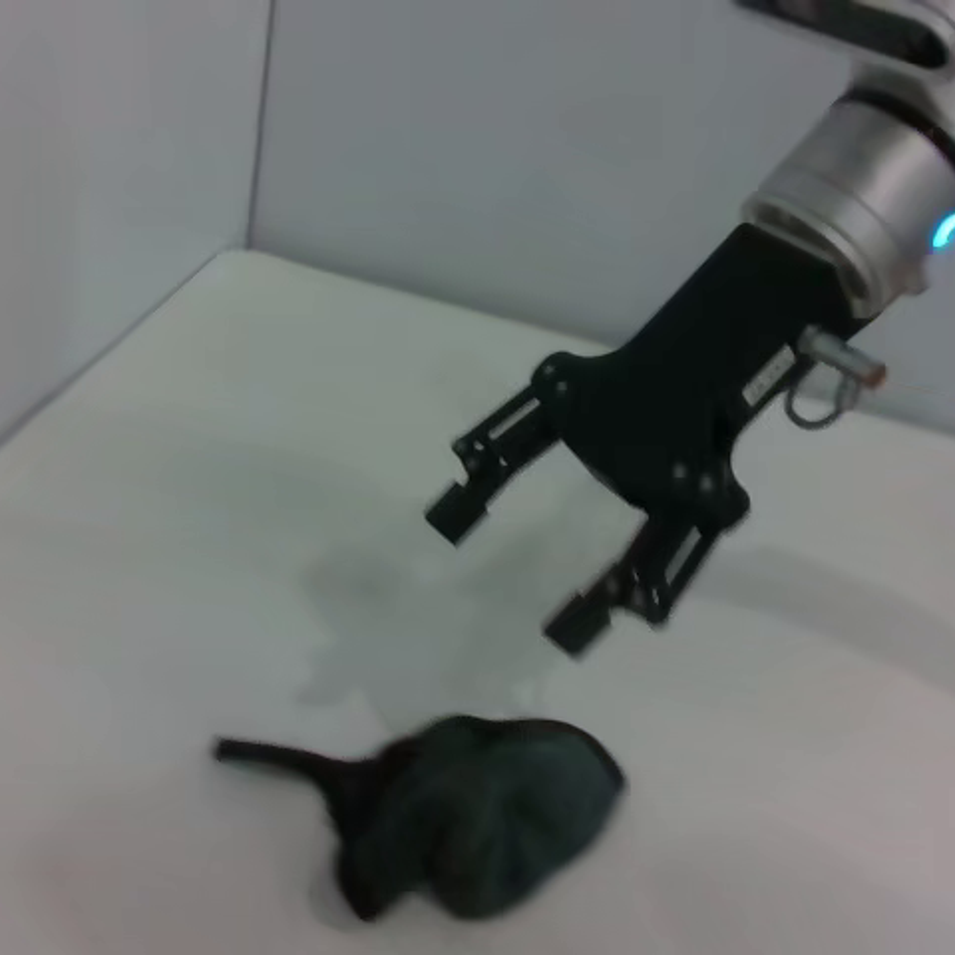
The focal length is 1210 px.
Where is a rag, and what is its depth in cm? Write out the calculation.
Location: (476, 816)
Endpoints: (415, 733), (432, 899)
Size in the image = √((432 − 415)² + (899 − 733)²) = 167 px
Real size ≈ 6.2 cm
Depth = focal length × real size / size in the image = 1210 × 6.2 / 167 = 44.9 cm
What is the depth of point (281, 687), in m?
0.518
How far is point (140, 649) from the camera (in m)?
0.524
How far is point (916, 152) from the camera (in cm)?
41.3
